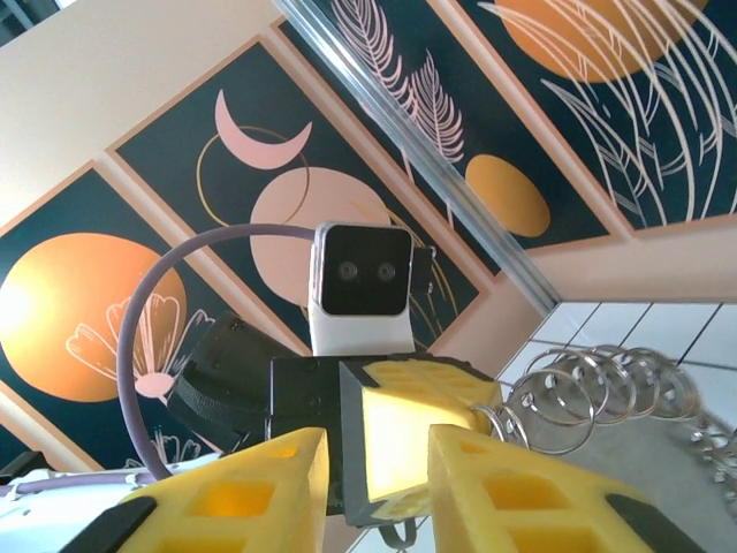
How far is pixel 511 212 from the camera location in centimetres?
80.9

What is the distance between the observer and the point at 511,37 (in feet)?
1.789

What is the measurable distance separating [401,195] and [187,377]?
0.655 metres

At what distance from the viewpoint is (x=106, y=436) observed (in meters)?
0.694

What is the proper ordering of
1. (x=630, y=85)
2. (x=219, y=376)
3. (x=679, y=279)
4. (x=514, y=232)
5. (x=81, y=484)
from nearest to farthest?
(x=219, y=376)
(x=81, y=484)
(x=630, y=85)
(x=679, y=279)
(x=514, y=232)

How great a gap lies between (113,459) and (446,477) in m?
0.781

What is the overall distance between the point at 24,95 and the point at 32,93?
0.035 feet

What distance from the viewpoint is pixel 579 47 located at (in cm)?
49.1

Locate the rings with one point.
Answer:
(576, 393)

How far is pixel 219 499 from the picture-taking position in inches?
2.78

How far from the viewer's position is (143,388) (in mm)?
711

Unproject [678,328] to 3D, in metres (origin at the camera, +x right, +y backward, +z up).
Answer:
(0.404, -0.585, -0.062)

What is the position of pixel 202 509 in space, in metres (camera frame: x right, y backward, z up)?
(-0.024, -0.065, -0.033)

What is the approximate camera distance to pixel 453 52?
63.0 centimetres

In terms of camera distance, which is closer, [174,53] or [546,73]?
[546,73]

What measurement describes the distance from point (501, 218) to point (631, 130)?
13.33 inches

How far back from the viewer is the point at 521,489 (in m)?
0.071

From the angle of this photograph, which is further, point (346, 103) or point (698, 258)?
point (346, 103)
